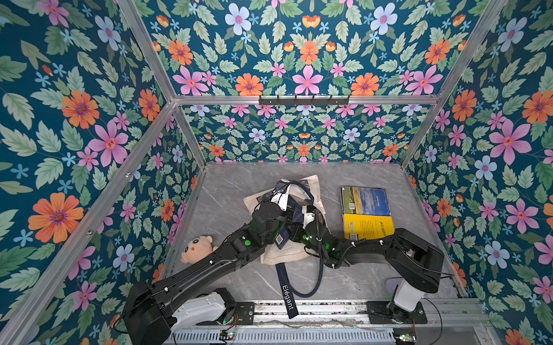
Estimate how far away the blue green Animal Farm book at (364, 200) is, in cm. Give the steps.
Opposite edges: (341, 199), (388, 201)
Physical span ~ 22.0 cm
Span in pixels = sqrt((388 - 341)**2 + (201 - 199)**2) = 47 px
Focal length ~ 210 px
Distance = focal length * physical span / span in pixels = 210 * 22.0 / 47 = 98.3 cm
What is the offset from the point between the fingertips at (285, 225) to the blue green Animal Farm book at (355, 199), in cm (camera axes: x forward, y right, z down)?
14.3, 32.5, -9.2
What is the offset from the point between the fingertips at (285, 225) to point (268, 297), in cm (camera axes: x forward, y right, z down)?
-6.0, -6.3, 25.9
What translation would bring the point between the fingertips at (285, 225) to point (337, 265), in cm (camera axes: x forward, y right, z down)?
-20.0, 16.9, 8.3
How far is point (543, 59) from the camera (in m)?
0.57
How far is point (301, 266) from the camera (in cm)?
86.2
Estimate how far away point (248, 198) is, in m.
0.90
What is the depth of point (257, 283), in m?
0.82
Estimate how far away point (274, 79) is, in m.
0.89
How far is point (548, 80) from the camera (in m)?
0.56
